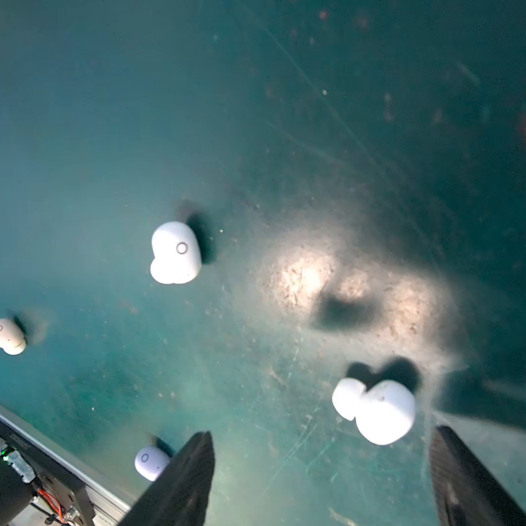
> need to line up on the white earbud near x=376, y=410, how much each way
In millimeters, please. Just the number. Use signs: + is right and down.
(+21, -4)
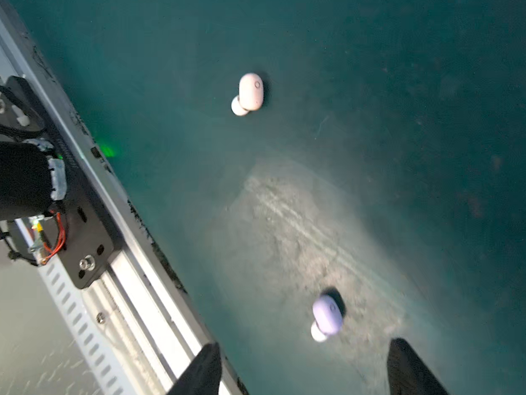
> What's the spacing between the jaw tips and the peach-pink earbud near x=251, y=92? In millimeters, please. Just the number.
144
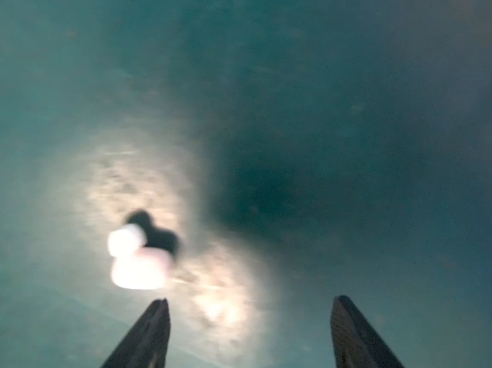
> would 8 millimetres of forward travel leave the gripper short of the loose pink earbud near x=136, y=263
yes
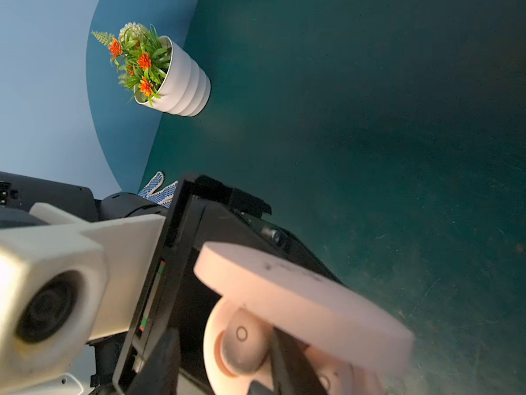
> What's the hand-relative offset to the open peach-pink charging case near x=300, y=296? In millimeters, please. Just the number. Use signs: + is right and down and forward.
(+18, -34, -14)
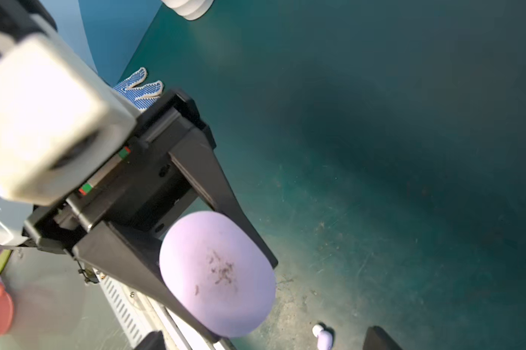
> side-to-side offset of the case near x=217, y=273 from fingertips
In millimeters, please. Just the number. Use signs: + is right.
-15
